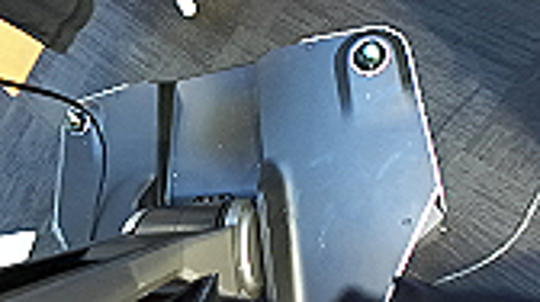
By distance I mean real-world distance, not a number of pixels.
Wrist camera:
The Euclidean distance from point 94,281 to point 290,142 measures 12.4 in.
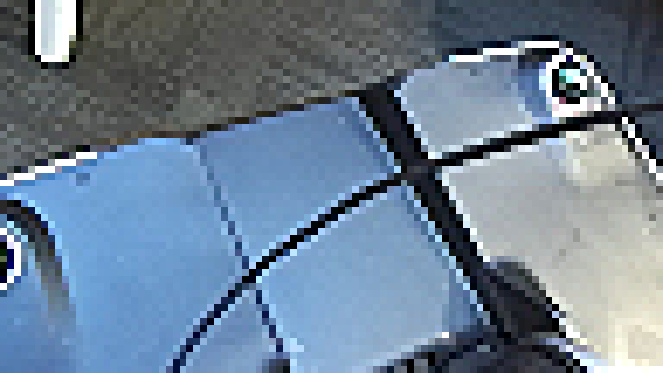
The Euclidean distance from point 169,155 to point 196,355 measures 6.3 in.
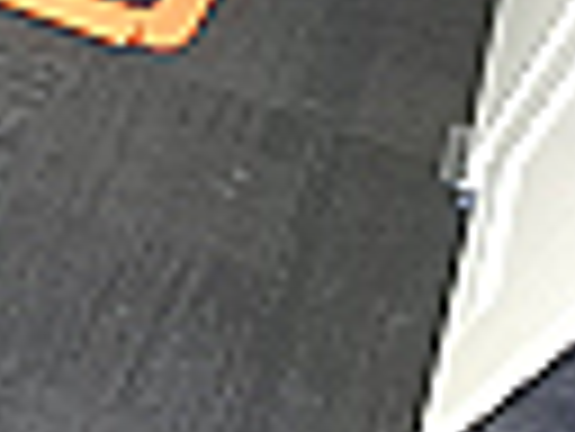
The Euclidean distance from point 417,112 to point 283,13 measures 9.7 in.
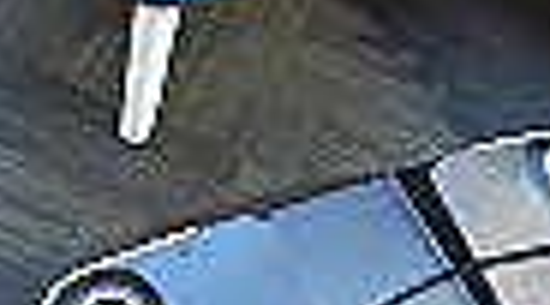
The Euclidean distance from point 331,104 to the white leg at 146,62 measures 14.7 in.
